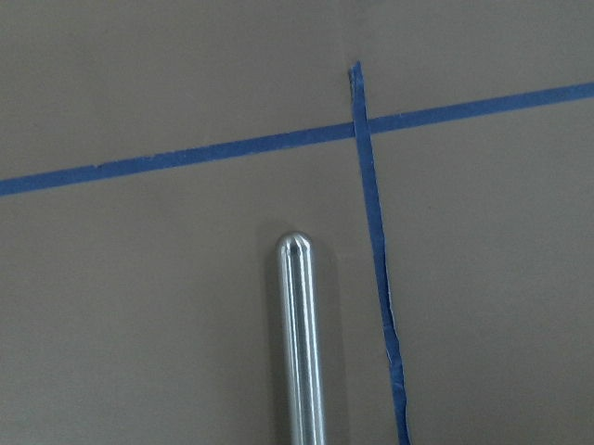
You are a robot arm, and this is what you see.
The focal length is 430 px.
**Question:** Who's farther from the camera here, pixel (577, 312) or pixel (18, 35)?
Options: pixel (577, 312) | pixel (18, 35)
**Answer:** pixel (577, 312)

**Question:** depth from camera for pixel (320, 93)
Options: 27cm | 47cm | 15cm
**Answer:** 27cm

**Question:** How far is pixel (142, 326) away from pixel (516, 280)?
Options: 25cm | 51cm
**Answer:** 25cm

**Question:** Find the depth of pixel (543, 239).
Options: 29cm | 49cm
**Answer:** 29cm

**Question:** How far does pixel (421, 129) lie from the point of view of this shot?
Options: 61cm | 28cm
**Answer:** 28cm

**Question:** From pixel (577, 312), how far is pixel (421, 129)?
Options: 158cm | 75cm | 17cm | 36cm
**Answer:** 17cm

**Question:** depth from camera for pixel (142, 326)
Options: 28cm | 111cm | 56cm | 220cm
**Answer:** 28cm

